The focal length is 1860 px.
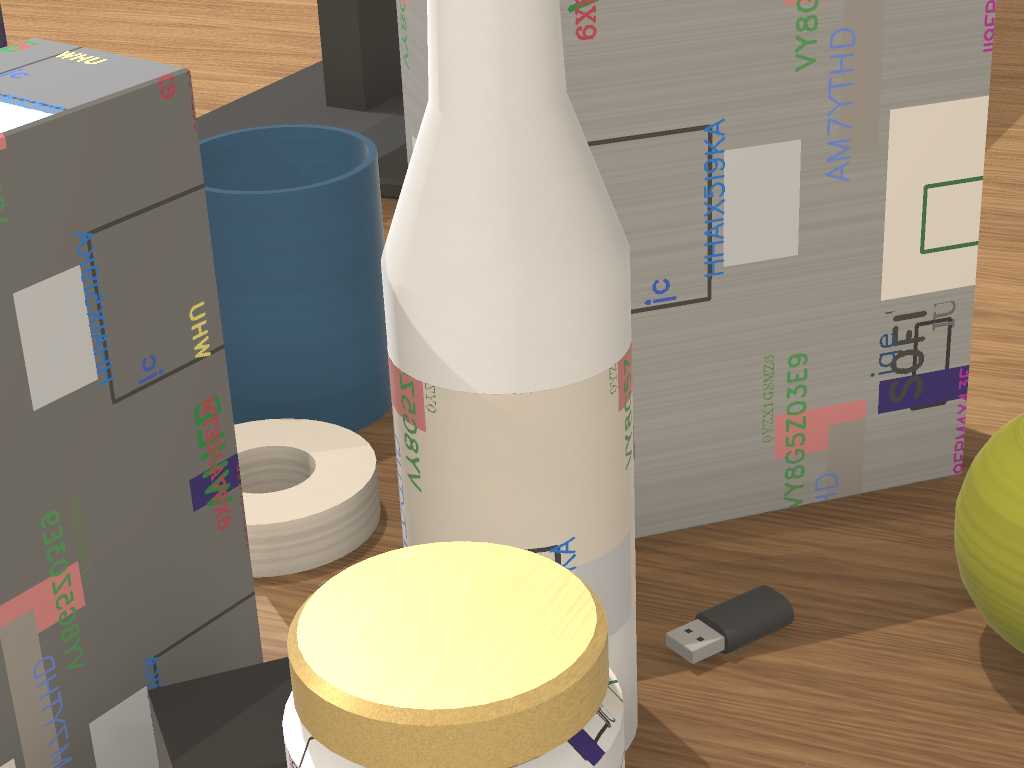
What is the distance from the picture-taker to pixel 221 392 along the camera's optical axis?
0.478 meters

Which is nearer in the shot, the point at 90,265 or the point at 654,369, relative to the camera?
the point at 90,265

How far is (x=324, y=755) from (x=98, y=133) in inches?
6.48

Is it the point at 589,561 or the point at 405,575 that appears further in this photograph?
the point at 589,561

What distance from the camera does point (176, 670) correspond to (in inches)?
19.29

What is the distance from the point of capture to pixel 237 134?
2.216 ft

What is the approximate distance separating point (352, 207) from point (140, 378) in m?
0.192

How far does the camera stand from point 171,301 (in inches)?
17.96

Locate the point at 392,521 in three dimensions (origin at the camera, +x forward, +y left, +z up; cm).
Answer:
(60.7, 3.9, -4.5)

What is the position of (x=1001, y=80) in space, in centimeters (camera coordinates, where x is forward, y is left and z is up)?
(100.0, -26.4, 16.4)

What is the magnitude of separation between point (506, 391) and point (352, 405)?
0.237m

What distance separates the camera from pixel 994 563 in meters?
0.492

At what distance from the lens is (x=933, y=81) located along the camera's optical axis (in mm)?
552

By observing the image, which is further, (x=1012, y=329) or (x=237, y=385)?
(x=1012, y=329)

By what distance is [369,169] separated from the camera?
638mm

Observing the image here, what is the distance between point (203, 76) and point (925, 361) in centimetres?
59.5

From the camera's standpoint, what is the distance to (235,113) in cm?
97.4
